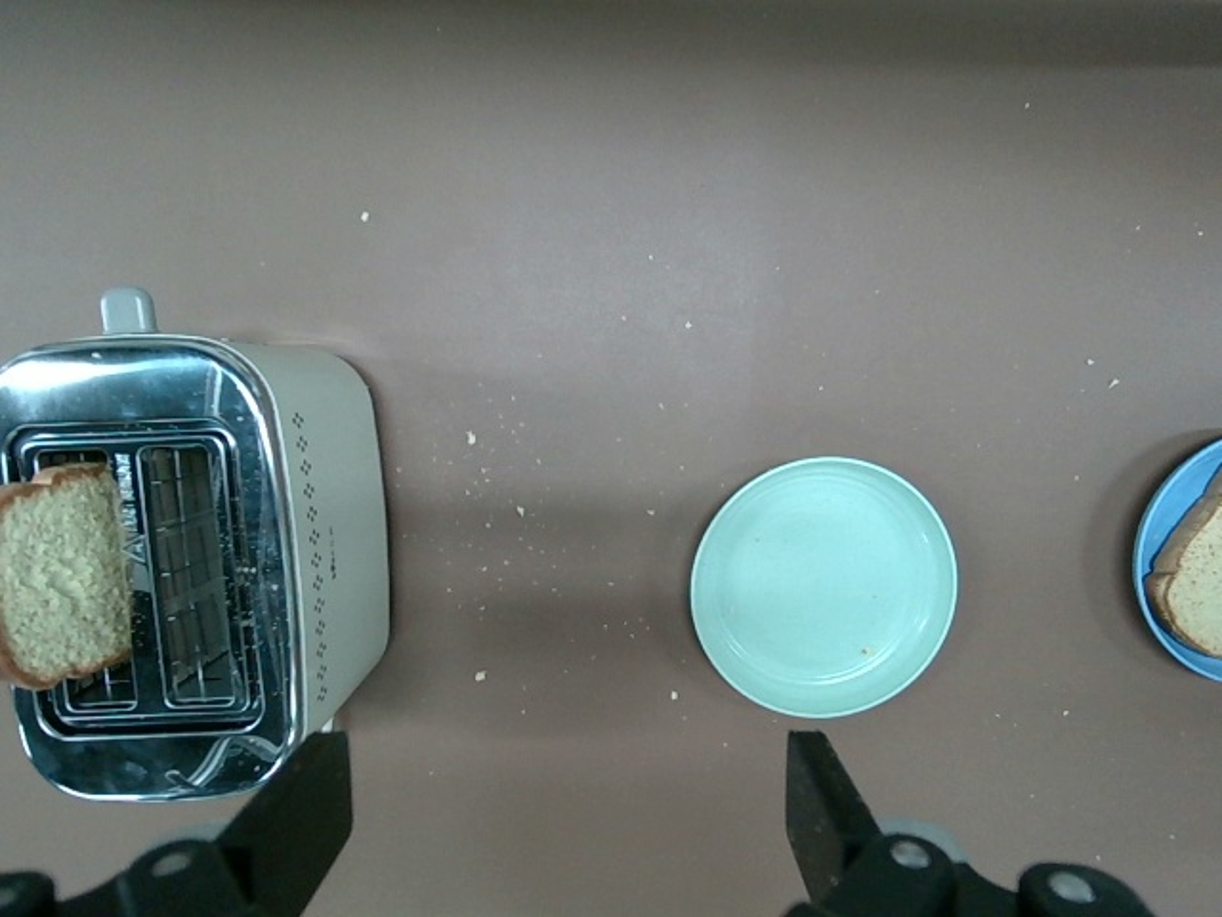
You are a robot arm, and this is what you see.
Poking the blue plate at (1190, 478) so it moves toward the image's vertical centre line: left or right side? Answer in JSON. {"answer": "right"}
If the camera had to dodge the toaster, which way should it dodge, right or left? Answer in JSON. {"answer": "right"}
